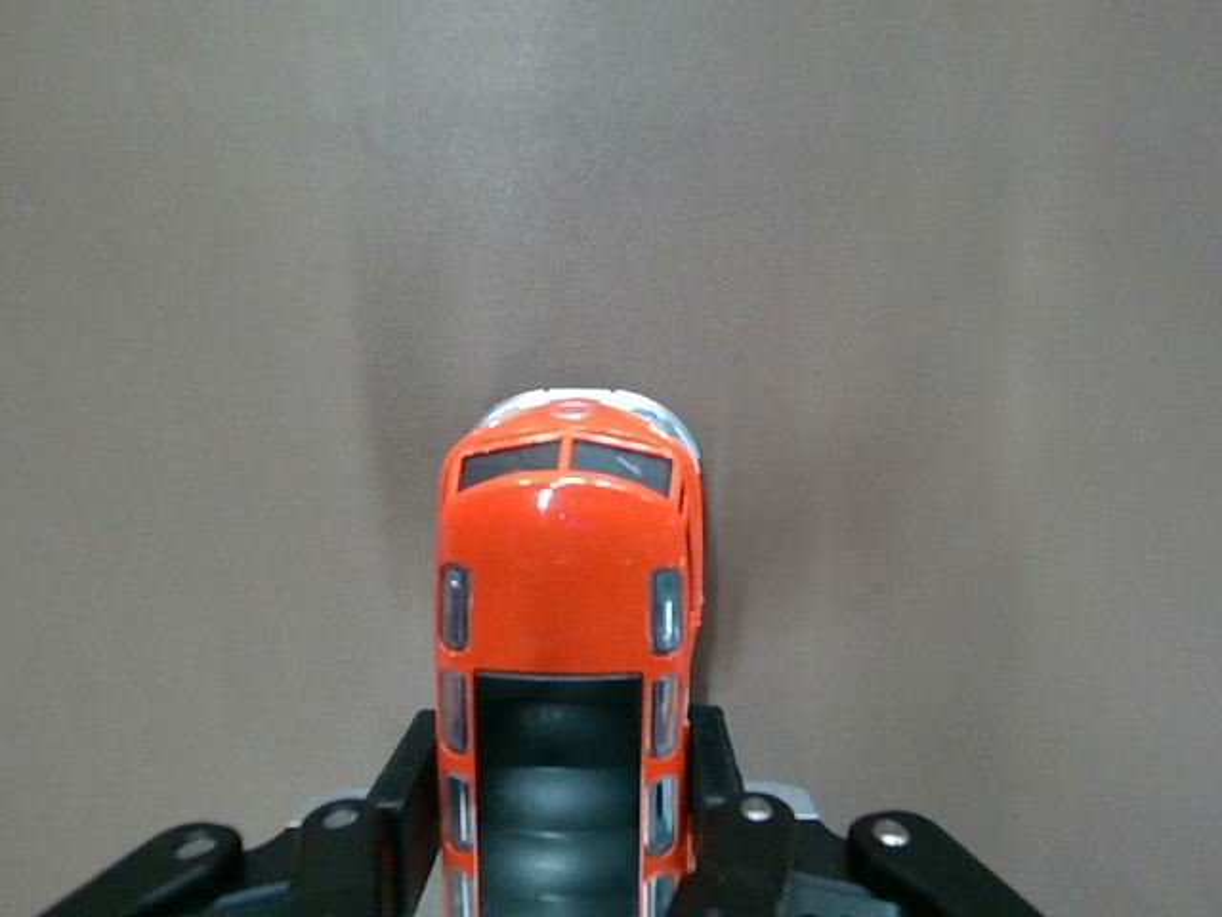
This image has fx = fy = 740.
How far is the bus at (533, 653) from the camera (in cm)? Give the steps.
Real size ≈ 3.9 cm
Edge pixels: (436, 653), (690, 653)
Size in the image = 690 - 436 = 254 px
Depth = focal length · real size / size in the image = 740 · 3.9 / 254 = 11.4 cm
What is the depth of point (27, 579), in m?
0.165
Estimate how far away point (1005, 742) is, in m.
0.166
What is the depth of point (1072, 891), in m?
0.170
